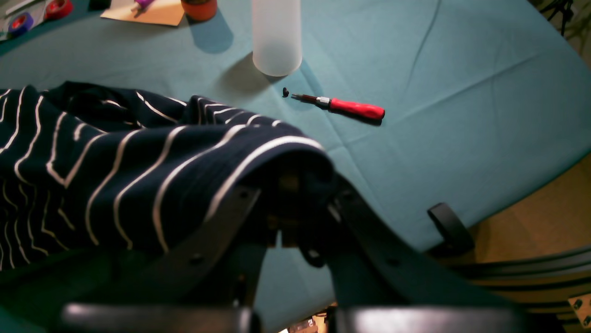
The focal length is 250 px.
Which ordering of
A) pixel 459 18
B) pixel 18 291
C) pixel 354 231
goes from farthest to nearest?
pixel 459 18, pixel 18 291, pixel 354 231

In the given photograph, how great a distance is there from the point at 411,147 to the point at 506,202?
14.6 cm

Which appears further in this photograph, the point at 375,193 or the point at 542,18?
the point at 542,18

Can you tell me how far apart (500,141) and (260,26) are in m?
0.397

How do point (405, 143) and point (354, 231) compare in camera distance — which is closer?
point (354, 231)

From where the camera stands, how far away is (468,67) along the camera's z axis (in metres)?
0.434

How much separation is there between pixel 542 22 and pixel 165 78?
2.290ft

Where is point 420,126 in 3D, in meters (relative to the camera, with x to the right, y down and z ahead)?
(0.189, -0.061, 0.387)

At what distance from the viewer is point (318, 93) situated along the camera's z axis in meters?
0.405

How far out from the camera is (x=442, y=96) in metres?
0.411

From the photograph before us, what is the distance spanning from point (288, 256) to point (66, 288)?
25.2 cm

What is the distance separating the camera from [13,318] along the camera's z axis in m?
0.265

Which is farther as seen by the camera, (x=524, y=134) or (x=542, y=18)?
(x=542, y=18)

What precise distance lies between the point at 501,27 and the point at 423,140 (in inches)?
12.29

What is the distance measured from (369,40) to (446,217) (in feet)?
1.070

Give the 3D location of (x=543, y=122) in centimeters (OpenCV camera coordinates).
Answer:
(39.0, -7.1, 39.6)

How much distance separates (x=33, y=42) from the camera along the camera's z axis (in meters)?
0.410

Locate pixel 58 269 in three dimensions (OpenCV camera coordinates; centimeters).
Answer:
(-27.5, 11.8, 28.8)

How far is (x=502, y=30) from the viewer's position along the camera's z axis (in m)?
0.468

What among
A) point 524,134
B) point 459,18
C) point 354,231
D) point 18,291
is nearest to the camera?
point 354,231

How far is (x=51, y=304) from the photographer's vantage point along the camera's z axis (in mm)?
275

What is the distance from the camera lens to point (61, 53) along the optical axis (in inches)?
15.93

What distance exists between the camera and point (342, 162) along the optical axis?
35.6cm
